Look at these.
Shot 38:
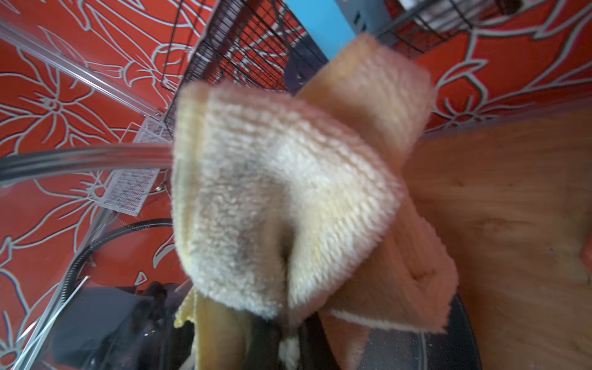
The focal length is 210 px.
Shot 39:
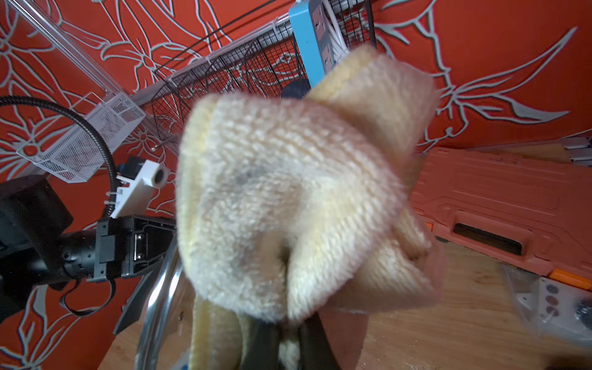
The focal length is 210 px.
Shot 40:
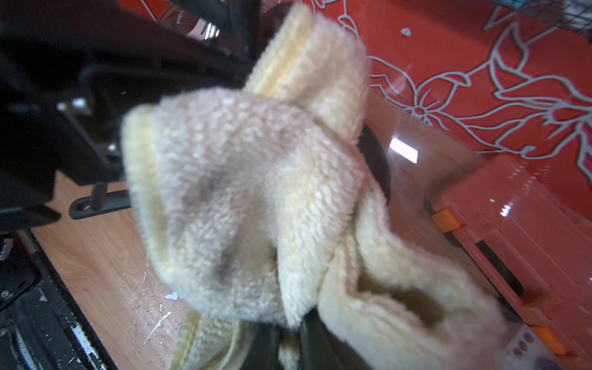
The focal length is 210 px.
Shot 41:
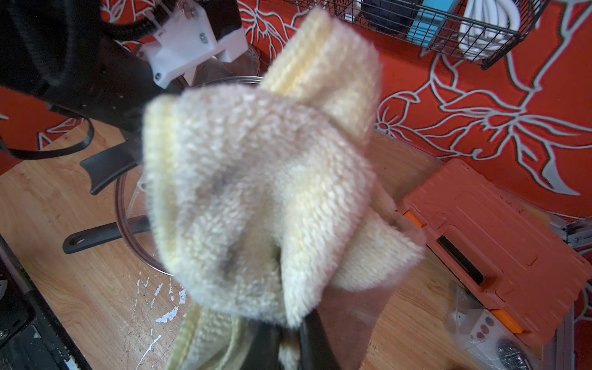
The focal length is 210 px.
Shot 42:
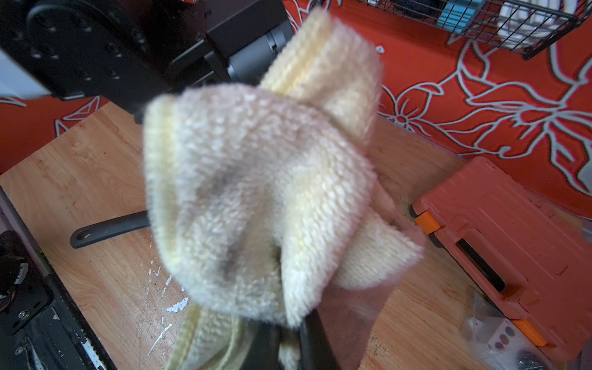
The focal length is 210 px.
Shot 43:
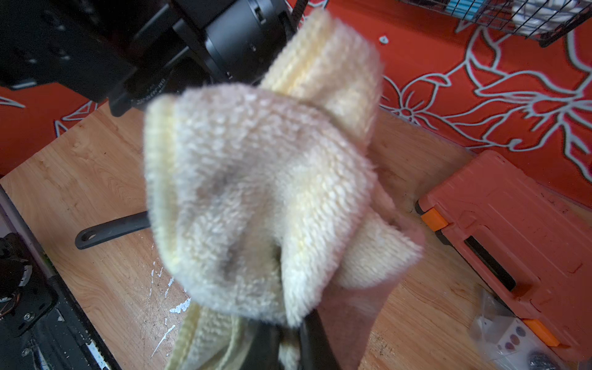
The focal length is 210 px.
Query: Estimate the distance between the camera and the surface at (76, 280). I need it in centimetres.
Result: 39.4
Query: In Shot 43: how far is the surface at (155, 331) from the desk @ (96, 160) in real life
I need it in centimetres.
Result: 41.2
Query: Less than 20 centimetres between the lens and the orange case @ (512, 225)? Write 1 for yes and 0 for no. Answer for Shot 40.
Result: 0
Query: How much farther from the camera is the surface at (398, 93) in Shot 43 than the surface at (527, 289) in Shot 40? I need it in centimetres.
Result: 18.9
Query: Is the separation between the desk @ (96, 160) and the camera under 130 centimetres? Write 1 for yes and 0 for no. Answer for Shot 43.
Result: 1
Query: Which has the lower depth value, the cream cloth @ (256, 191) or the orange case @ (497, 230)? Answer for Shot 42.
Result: cream cloth
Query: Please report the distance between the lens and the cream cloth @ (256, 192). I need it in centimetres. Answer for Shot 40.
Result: 6.3
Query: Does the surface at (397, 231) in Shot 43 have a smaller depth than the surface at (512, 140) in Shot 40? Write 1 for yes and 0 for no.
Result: 1
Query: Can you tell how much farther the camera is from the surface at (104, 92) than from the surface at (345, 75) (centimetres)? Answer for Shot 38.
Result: 59.0
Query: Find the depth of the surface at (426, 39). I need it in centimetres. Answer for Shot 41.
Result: 27.8
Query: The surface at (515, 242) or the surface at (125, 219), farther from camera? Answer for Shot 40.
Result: surface at (125, 219)
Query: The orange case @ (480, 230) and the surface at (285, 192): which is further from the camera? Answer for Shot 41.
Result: orange case @ (480, 230)
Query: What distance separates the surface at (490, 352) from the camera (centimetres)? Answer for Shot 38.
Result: 24.4
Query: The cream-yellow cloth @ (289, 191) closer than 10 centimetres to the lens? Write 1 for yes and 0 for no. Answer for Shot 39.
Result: 1
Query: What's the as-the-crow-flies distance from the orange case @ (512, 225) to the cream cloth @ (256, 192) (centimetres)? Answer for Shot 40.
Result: 48.0
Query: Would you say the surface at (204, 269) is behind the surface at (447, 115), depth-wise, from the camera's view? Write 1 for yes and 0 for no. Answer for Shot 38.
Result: 0
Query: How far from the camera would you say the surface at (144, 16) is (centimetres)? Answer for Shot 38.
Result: 38.1
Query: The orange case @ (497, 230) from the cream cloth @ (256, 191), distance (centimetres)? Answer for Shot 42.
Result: 48.0
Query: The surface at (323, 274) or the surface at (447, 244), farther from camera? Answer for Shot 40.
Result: surface at (447, 244)
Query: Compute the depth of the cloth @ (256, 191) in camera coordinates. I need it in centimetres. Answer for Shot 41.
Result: 6.1
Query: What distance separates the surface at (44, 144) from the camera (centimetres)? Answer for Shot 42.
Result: 57.0
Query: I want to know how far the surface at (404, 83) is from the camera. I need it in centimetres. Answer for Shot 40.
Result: 50.3
